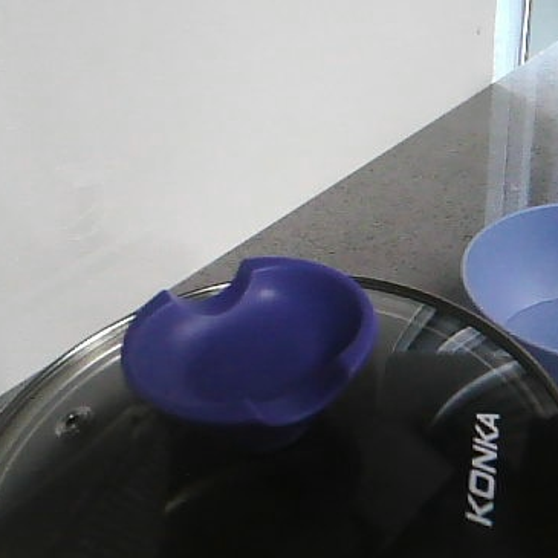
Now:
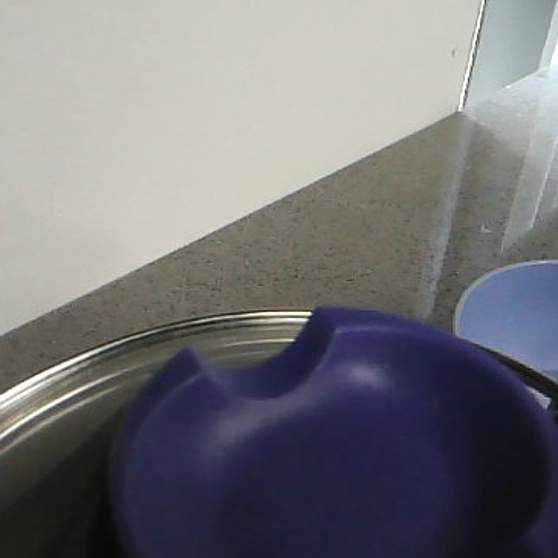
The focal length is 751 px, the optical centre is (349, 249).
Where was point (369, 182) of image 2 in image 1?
[410, 160]
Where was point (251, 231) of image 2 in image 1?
[309, 215]
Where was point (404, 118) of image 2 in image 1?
[439, 98]
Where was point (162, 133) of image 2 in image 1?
[223, 145]
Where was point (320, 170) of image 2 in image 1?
[366, 156]
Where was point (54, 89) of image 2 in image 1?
[134, 124]
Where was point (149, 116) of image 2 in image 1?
[210, 133]
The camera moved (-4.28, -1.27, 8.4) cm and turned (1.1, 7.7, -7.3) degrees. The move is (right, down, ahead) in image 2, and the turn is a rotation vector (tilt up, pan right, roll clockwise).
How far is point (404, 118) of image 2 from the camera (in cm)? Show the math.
Match in image 1: (439, 98)
Lens distortion: small
With the camera's turn undone = (439, 98) rotated by (-1.1, -7.7, 7.3) degrees = (355, 120)
Shift in x = 355 − 404 = -49 px
Pixels from centre = 355 − 349 = 6 px
Depth = (focal length × move right − pixels from centre × move ahead) / shift = (751 × (-4.28) − 6 × 8.4) / (-49) = (-3214.28 − 50.4) / (-49) = -3264.68 / (-49) = 66.6 cm
